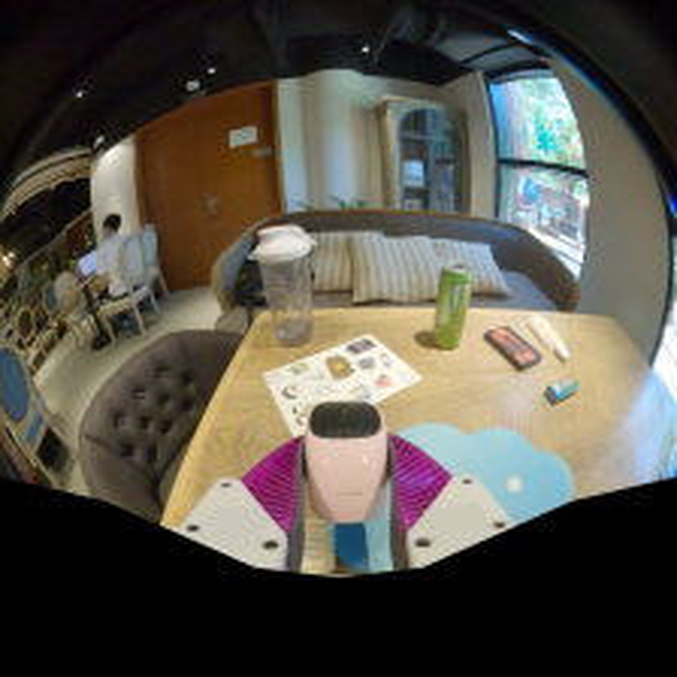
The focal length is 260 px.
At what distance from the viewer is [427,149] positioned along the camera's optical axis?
2022 mm

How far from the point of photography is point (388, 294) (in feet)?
3.719

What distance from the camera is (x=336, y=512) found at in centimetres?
11.5

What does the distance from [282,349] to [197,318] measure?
7.382 ft

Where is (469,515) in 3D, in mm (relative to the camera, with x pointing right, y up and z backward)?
(46, -62, -68)

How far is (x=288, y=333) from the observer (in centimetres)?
48.5

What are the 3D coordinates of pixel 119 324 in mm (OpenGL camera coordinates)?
(-2553, 150, -2254)

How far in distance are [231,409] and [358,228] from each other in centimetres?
134.5

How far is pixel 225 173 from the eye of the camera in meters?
2.449

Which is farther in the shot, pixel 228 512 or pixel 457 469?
pixel 457 469

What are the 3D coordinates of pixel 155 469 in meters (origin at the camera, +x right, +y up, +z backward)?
(-0.482, -0.348, -0.497)

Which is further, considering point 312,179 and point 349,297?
point 312,179

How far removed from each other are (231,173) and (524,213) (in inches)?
121.78

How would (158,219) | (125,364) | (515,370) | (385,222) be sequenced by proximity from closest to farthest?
1. (515,370)
2. (125,364)
3. (385,222)
4. (158,219)

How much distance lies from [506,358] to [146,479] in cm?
86.2

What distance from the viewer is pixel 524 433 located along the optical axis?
0.289 m

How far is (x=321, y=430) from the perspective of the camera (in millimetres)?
131

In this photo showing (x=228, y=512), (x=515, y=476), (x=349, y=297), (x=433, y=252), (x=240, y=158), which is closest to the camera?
(x=228, y=512)

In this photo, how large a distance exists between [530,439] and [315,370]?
14.27 inches

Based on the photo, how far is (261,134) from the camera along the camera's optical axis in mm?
2247

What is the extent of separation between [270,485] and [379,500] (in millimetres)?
58

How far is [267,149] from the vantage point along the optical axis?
2362 millimetres

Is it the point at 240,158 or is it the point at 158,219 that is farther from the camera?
the point at 158,219
